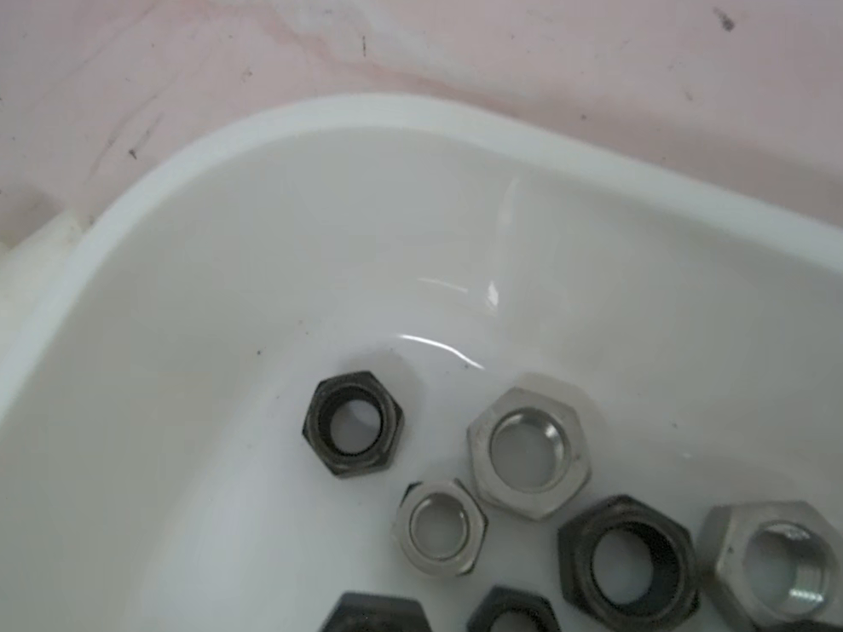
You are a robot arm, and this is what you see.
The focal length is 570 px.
- the silver nut seen at (532, 419) width: 1.0 inches
- the silver nut seen at (532, 419) depth value: 5.0 inches
